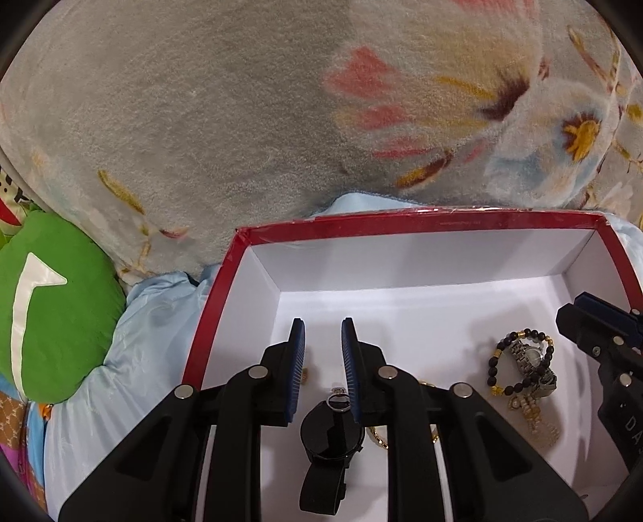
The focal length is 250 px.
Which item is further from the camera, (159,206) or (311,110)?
(159,206)

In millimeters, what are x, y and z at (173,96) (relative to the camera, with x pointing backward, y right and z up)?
(-123, -105, 117)

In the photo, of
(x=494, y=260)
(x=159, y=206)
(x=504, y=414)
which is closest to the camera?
(x=504, y=414)

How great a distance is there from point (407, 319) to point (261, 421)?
0.162m

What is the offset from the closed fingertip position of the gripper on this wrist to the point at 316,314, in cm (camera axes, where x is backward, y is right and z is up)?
(-8.9, -0.4, -1.4)

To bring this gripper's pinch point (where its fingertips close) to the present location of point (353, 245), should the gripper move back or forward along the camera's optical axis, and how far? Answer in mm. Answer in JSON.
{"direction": "forward", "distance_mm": 47}

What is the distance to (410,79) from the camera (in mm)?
123

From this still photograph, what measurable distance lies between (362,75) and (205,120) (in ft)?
0.374

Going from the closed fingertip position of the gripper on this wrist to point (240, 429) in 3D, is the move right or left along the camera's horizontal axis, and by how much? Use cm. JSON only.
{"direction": "left", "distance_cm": 2.1}

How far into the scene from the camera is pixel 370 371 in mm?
82

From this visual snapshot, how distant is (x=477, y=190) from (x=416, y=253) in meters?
0.115

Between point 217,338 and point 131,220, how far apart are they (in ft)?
0.623

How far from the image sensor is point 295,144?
0.174 meters

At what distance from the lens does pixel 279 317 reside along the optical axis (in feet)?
0.741

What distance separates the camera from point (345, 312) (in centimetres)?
21.5

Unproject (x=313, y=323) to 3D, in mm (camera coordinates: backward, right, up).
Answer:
(-215, -7, -56)

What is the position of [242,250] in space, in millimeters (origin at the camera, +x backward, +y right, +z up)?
(-181, -60, 7)

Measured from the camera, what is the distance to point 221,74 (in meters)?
0.119

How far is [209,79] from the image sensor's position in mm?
120

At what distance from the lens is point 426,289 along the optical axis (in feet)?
0.685

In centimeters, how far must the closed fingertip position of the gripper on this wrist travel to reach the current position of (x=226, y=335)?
7.1

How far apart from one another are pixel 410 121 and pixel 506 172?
12.7 cm

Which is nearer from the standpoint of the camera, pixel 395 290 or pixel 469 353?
pixel 469 353

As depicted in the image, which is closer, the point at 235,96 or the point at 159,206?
the point at 235,96

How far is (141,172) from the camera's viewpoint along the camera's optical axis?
0.557 feet

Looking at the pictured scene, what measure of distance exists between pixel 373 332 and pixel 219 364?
124 mm

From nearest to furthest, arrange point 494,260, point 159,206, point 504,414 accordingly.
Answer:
point 504,414 < point 494,260 < point 159,206
